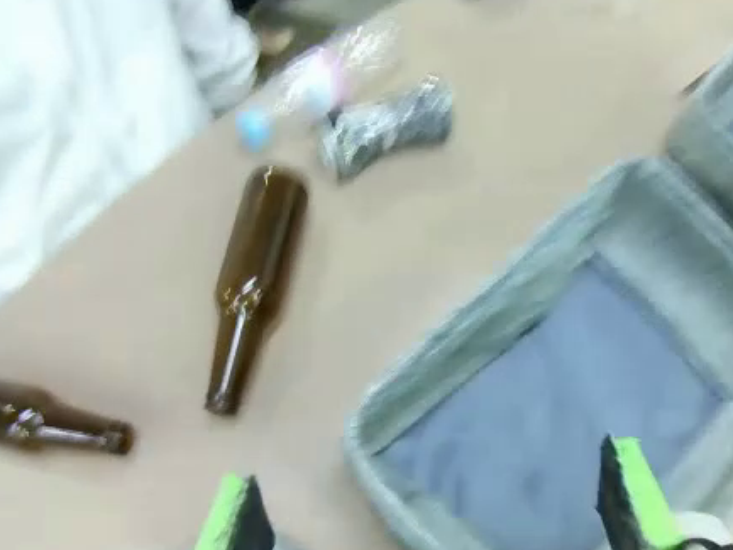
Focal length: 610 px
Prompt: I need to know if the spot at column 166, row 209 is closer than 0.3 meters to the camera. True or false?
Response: false

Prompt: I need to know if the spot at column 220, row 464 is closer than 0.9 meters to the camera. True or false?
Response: true

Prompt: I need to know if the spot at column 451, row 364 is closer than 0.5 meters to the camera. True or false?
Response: true

